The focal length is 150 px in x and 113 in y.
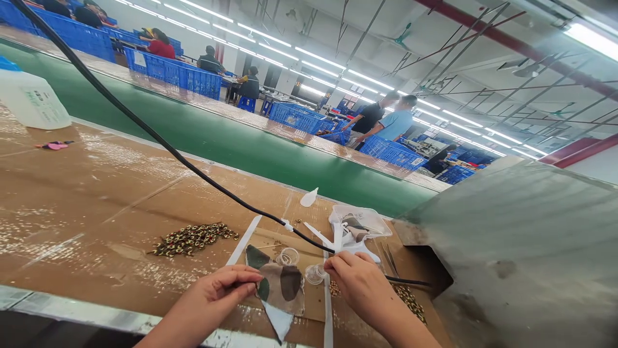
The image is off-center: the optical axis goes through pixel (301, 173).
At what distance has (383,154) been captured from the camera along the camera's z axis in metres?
1.483

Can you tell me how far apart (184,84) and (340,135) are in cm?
185.3

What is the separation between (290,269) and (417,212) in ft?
1.516

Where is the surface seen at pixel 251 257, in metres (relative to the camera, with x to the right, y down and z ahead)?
(-0.092, 0.206, 0.285)

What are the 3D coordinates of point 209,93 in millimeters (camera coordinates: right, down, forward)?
(-930, -1089, 1563)

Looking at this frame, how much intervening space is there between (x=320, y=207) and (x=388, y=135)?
185.3cm

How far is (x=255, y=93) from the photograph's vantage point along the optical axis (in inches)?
121.87

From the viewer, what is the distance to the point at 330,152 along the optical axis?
3.615 feet

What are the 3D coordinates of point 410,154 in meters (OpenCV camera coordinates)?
(1.066, -0.252, 1.490)

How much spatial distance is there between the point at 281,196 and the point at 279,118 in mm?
1131

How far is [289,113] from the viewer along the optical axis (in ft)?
4.281

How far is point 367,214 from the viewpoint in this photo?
0.509 meters

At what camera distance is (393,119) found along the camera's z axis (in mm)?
1776

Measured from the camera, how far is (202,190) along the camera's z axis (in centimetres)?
39.0

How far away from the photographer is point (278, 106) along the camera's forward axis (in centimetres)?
128.8

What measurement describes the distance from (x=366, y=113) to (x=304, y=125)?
154.1cm

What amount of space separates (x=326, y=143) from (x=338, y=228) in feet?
3.216

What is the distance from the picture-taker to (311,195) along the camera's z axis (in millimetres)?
451
